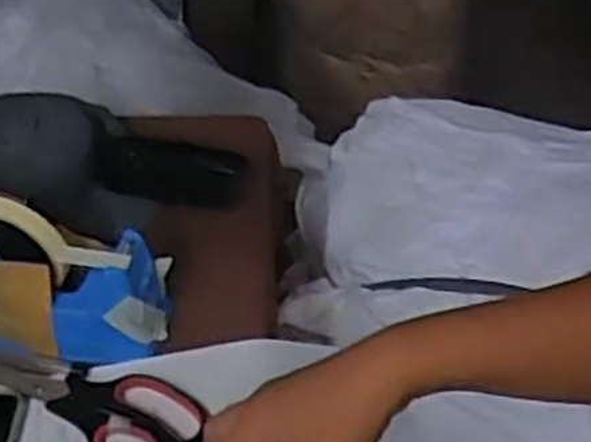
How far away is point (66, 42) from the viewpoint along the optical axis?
0.94m

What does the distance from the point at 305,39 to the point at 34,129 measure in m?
0.84

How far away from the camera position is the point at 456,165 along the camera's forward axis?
35.17 inches

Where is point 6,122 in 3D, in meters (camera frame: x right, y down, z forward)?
(-0.219, -0.076, 0.708)

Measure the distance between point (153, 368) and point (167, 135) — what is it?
219 mm

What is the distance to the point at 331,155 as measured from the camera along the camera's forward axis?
94.1 cm

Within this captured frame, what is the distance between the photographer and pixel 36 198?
27.58 inches

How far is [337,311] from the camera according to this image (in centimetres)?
80.5

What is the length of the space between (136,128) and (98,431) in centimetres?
28.1

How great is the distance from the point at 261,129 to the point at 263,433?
354 mm

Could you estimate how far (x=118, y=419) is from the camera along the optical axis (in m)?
0.58

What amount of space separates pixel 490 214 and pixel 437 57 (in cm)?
66.4

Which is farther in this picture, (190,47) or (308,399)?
(190,47)

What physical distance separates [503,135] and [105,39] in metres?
0.43

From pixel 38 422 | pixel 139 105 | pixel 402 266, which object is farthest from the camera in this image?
pixel 139 105

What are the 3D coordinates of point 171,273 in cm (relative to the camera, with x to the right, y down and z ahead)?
(-8.4, 3.4, 64.4)

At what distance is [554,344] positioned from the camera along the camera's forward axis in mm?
444

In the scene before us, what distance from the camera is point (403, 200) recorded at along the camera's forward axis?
34.27 inches

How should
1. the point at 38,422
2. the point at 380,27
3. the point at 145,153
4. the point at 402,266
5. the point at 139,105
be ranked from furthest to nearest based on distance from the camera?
the point at 380,27 → the point at 139,105 → the point at 402,266 → the point at 145,153 → the point at 38,422

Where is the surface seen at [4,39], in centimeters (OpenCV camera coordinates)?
(-28.3, -17.8, 89.9)

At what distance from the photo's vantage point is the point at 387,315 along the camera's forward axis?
809mm

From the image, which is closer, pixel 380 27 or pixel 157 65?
pixel 157 65

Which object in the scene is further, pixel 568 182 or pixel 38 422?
pixel 568 182
